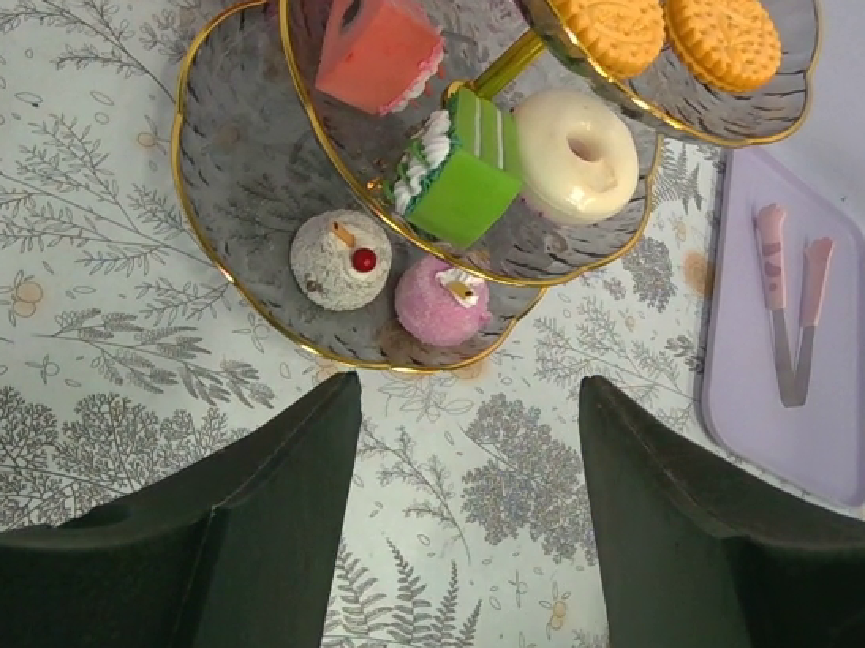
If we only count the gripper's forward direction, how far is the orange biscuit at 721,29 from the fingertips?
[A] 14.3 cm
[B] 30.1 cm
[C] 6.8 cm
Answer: A
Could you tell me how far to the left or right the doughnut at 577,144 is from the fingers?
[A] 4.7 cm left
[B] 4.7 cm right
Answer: B
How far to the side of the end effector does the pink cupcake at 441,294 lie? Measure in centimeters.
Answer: 2.0 cm left
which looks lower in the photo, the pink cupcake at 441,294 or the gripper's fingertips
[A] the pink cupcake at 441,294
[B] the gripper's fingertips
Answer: B
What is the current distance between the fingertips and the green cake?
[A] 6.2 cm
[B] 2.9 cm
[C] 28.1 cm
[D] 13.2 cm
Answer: D
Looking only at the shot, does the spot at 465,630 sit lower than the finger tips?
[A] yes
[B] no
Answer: A
